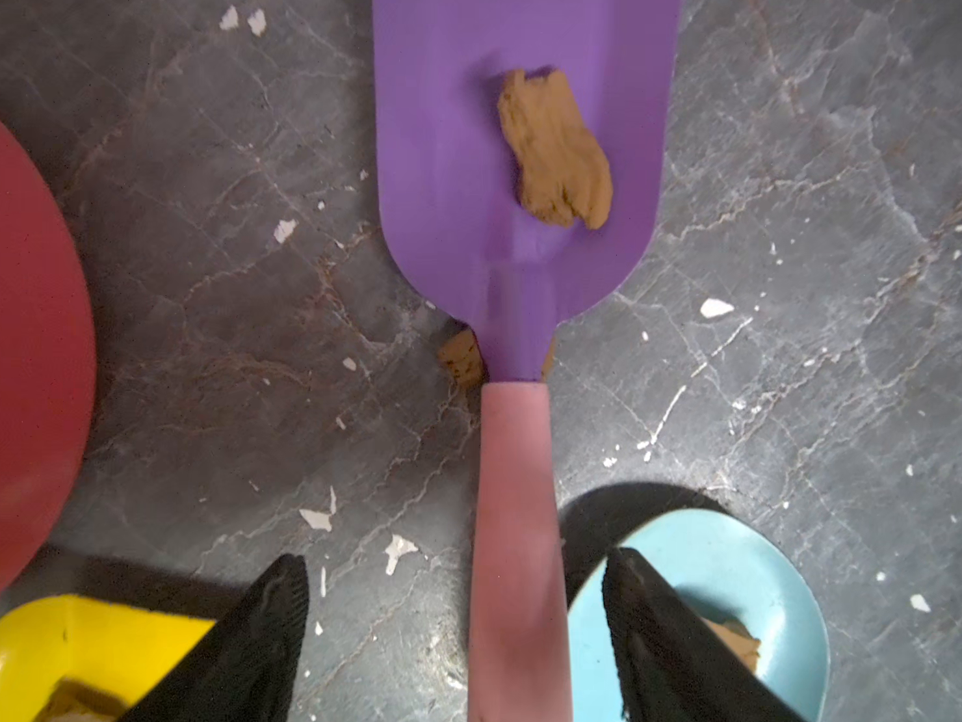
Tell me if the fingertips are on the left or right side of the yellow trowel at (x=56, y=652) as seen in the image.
right
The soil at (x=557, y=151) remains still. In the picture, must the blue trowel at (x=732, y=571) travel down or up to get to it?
up
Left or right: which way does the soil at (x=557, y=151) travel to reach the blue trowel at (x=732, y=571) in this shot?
right
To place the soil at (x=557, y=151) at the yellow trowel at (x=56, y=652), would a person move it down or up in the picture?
down
